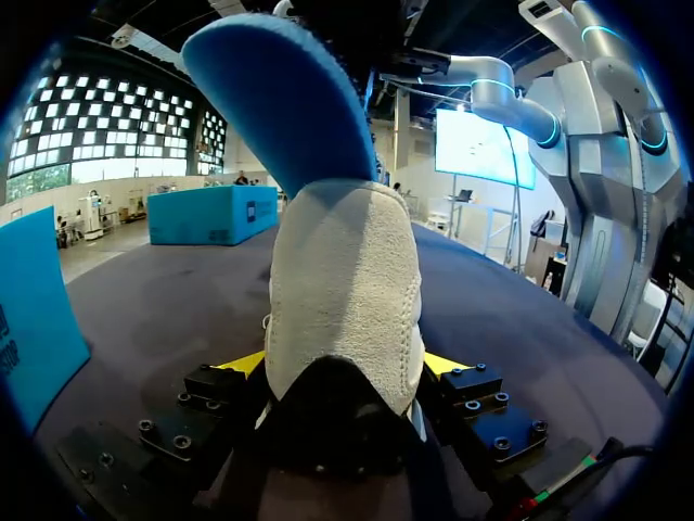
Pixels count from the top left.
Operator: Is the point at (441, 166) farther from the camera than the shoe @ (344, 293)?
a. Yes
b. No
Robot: a. Yes
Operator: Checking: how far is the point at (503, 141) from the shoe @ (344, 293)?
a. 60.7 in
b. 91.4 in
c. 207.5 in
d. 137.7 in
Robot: b. 91.4 in
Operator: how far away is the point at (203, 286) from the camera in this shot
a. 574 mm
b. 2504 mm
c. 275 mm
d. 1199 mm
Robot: c. 275 mm
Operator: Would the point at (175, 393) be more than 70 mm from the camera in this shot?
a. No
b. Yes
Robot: b. Yes
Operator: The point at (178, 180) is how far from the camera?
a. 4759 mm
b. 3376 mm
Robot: a. 4759 mm
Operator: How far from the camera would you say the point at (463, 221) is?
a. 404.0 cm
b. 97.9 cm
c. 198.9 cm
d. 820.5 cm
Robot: a. 404.0 cm
